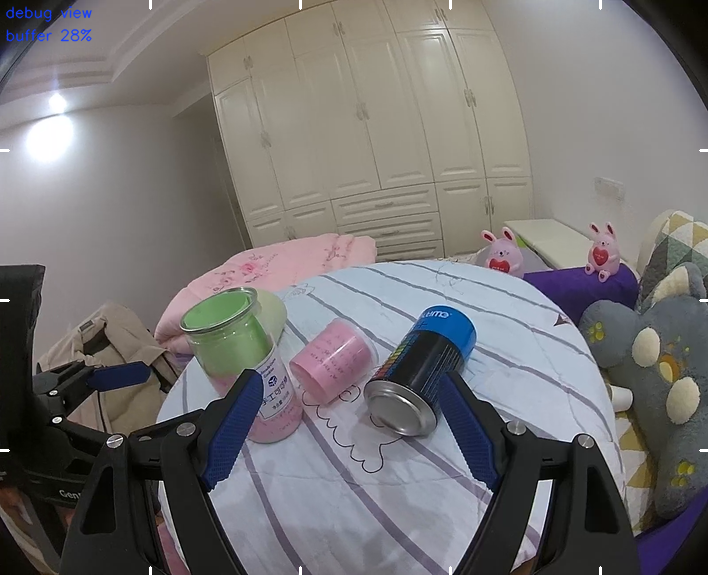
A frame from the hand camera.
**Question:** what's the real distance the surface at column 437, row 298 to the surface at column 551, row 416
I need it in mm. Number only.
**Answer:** 247

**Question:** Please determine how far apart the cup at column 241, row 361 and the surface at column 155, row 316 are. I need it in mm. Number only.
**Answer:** 2697

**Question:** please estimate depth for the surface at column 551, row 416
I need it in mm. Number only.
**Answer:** 167

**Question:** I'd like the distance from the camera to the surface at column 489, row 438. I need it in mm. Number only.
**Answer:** 70

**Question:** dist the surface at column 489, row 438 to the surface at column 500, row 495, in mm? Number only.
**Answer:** 23

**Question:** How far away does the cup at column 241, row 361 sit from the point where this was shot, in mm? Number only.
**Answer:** 186

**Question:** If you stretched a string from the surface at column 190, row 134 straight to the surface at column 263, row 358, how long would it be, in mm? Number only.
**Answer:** 3697

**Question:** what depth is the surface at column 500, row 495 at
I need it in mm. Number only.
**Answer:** 48

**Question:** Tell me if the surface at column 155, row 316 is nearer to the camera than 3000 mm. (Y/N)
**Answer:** Y

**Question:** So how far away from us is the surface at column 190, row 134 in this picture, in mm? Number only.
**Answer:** 2502

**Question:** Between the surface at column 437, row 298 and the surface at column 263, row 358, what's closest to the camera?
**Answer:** surface at column 263, row 358

